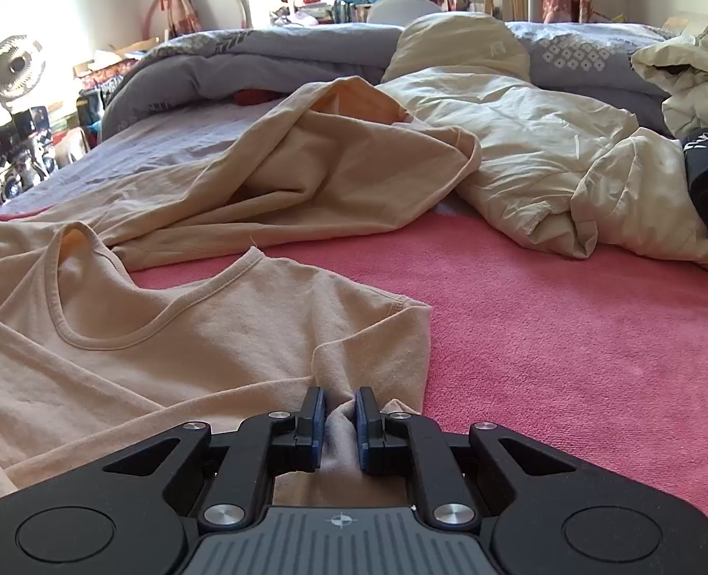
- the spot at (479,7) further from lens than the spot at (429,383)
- yes
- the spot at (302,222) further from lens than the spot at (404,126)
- no
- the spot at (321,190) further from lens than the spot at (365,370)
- yes
